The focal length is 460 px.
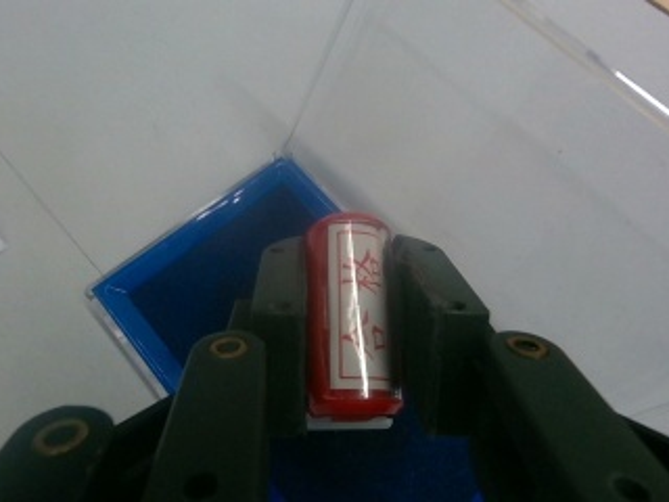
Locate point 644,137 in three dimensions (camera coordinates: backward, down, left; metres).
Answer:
(-0.217, -0.053, -0.143)

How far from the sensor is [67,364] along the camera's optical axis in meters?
0.15

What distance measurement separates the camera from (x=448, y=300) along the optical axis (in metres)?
0.08

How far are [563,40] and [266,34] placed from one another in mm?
149

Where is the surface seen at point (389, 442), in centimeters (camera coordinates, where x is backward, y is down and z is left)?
(-13.8, 5.8, -1.7)

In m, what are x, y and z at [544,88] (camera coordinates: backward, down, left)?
(-0.221, -0.077, -0.099)

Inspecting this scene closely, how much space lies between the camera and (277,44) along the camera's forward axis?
21.1cm

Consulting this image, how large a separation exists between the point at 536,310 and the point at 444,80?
11.2cm

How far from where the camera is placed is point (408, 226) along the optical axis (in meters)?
0.18

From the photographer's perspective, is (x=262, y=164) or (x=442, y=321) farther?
(x=262, y=164)

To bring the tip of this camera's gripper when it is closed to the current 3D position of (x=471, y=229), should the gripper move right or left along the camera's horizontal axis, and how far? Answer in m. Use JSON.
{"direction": "right", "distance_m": 0.053}

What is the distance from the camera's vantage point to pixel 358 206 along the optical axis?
7.25 inches

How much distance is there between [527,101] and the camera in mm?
216

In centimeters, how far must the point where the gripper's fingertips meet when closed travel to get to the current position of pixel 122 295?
7.7

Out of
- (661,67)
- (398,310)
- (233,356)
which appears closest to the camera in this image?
(233,356)

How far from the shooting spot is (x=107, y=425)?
0.06 metres

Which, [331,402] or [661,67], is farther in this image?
[661,67]

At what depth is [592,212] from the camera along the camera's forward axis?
0.20 m

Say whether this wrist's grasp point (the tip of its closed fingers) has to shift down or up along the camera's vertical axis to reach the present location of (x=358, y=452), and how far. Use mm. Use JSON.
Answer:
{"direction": "down", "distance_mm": 54}

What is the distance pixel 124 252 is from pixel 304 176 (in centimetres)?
7.2

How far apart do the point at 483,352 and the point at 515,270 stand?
118 mm

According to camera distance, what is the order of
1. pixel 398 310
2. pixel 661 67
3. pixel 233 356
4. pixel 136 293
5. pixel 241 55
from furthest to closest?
pixel 661 67
pixel 241 55
pixel 136 293
pixel 398 310
pixel 233 356

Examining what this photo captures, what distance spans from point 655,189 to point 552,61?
0.253 ft

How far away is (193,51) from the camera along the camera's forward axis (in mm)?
204

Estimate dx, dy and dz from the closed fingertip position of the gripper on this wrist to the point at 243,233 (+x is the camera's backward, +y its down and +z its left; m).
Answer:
(-0.044, -0.013, 0.034)

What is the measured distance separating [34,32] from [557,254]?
0.25 meters

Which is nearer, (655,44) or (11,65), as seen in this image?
(11,65)
